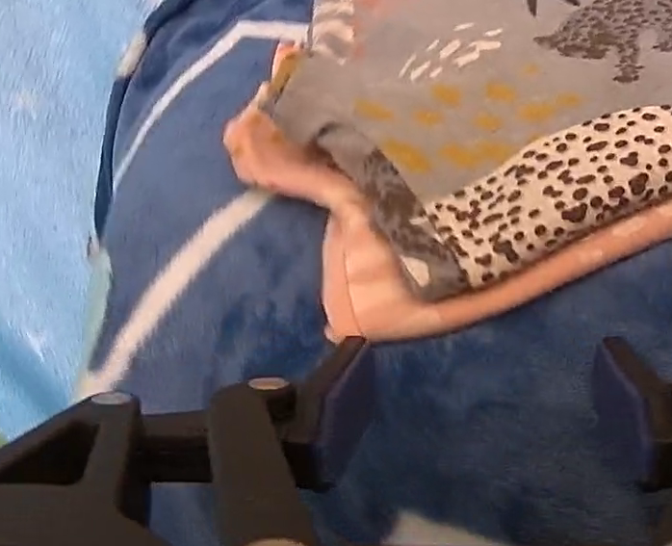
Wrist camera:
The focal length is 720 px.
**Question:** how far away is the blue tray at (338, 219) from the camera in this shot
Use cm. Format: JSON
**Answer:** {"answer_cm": null}

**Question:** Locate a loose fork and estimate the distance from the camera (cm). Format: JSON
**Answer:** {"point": null, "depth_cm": null}

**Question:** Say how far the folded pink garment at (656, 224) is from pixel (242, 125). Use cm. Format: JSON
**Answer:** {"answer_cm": 14.5}

